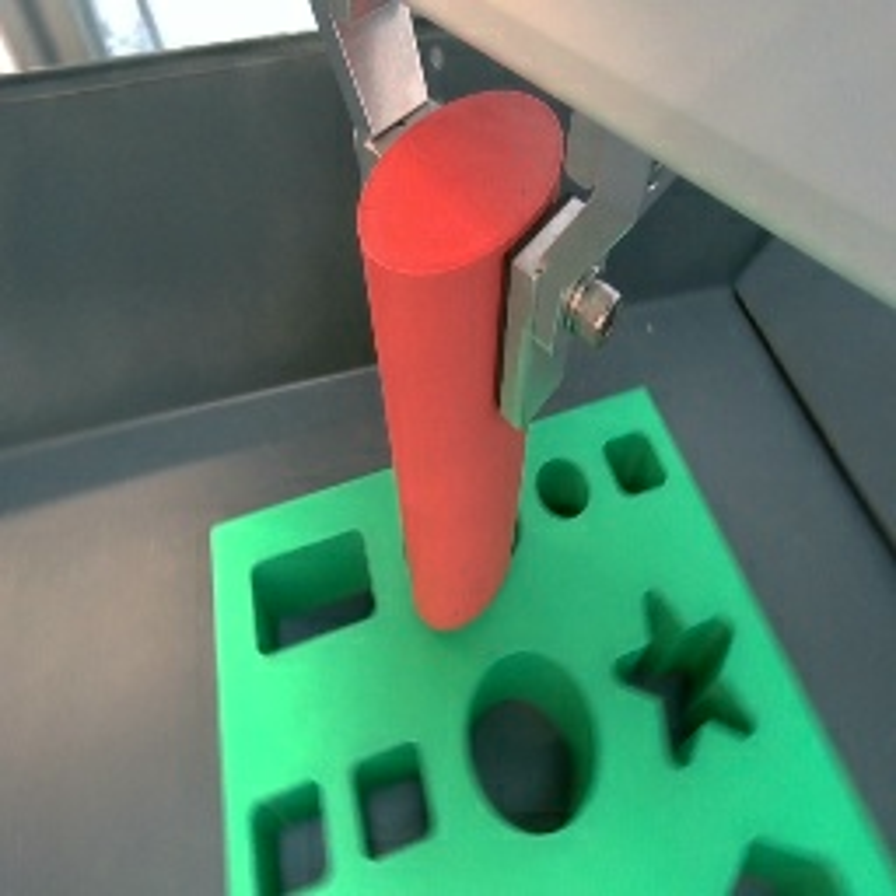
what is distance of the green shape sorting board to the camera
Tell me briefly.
In this image, the depth of the green shape sorting board is roughly 21.6cm.

